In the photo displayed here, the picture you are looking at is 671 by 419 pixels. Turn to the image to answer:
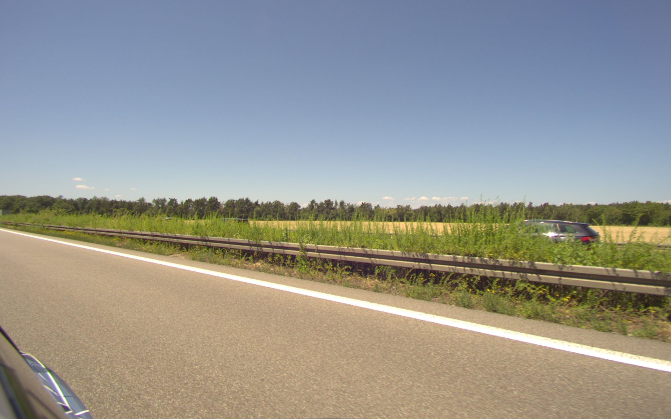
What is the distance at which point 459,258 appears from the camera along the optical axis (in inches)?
237

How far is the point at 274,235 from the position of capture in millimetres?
10002

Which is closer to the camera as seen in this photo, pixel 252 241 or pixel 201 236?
pixel 252 241

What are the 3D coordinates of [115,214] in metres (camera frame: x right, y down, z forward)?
(-13.23, 0.40, 21.48)

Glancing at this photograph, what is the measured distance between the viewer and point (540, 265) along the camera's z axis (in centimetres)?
525

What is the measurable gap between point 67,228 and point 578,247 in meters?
28.2

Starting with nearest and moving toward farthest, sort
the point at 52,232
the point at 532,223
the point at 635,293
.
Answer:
the point at 635,293 → the point at 532,223 → the point at 52,232

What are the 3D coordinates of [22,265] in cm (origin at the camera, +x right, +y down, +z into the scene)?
(-916, 164, 1038)

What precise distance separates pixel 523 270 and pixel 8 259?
15.1m

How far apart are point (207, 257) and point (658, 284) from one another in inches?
424

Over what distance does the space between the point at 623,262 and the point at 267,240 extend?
7321 millimetres

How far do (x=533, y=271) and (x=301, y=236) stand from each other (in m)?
5.48

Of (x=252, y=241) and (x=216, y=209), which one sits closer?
(x=252, y=241)

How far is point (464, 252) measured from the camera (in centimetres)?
604

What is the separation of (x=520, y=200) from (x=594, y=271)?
1417 mm

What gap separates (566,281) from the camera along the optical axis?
16.5ft

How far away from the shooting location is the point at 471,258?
5922mm

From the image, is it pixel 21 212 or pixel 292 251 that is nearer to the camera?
pixel 292 251

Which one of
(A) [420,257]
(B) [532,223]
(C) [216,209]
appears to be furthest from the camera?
(C) [216,209]

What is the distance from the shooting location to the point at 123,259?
447 inches

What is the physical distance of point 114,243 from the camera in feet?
52.6

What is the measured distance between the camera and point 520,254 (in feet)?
17.8

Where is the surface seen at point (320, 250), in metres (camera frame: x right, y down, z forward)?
(-0.23, 0.97, 8.26)
